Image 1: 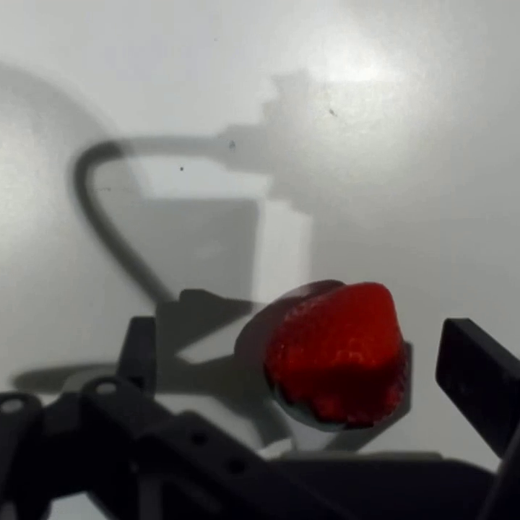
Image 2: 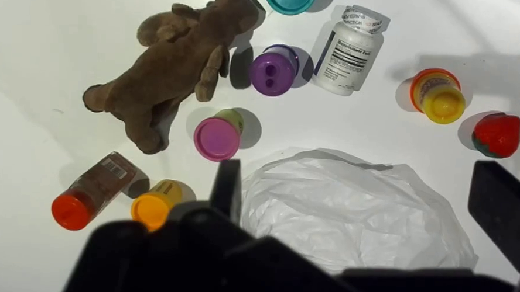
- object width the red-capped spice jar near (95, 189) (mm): 43
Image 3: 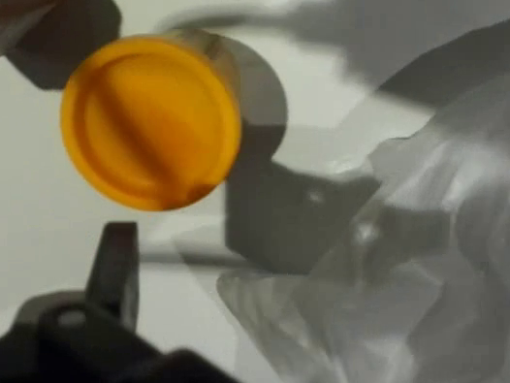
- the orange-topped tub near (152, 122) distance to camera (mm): 197
